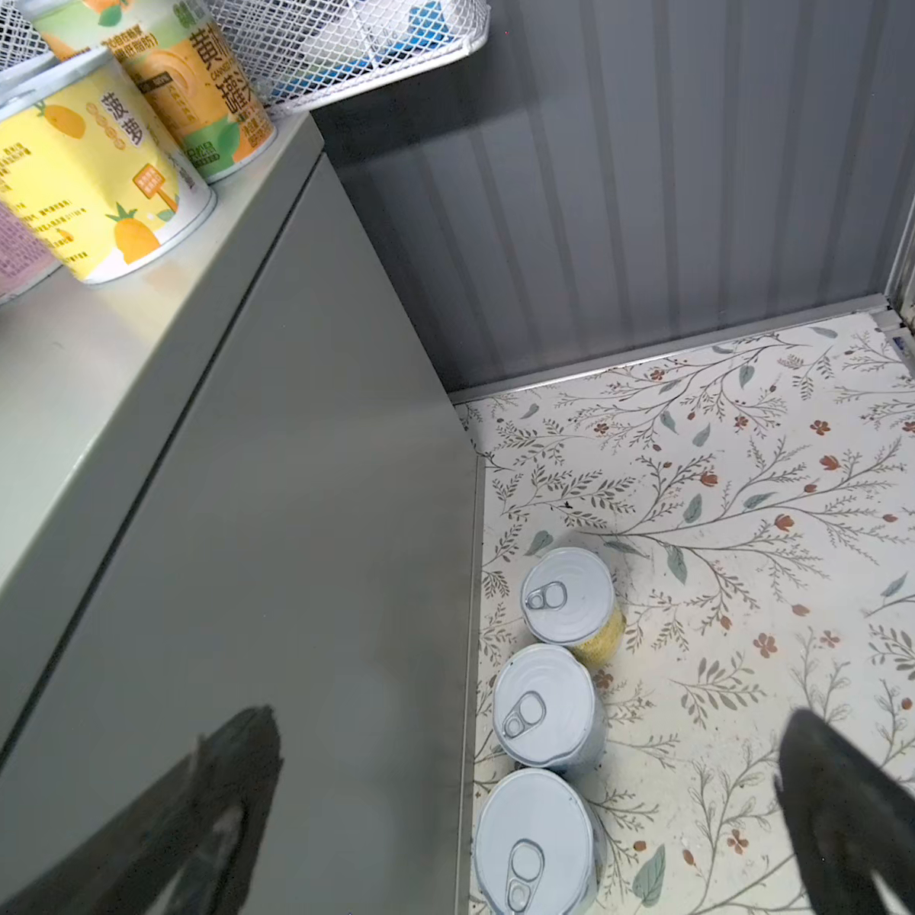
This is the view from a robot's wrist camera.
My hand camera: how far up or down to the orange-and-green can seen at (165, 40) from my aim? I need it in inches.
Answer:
up 5.5 inches
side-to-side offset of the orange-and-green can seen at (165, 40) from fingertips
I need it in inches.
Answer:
left 6.5 inches
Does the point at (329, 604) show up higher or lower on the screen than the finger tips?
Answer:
higher
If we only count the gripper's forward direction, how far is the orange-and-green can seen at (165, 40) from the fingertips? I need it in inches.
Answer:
9.2 inches
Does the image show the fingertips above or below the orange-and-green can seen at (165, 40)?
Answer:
below
